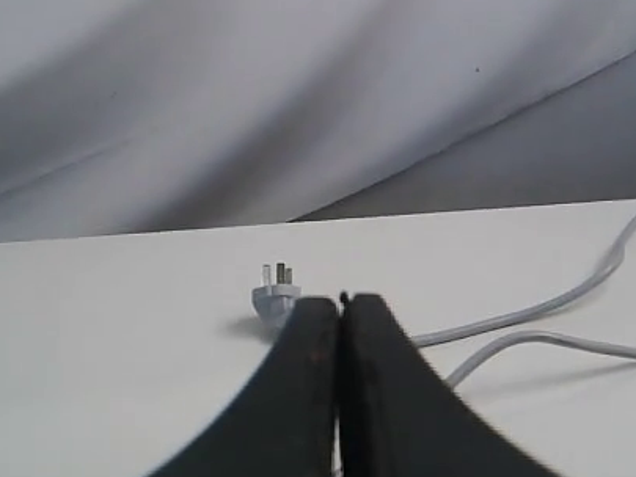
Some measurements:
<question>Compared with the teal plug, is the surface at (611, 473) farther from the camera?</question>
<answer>I can't see the teal plug here.</answer>
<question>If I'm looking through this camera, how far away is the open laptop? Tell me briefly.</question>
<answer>I don't see any open laptop in this image.</answer>
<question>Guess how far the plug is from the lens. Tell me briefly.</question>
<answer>That's 21.2 inches.</answer>
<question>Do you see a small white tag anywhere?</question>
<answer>no</answer>
